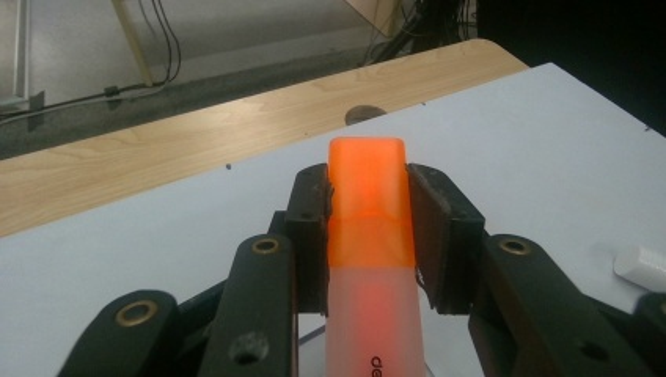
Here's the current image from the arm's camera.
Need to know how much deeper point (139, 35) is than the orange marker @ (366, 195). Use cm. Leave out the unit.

124

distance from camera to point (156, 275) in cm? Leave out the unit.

22

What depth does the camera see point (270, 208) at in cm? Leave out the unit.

26

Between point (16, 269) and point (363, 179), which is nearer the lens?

point (363, 179)

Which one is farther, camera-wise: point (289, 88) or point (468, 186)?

point (289, 88)

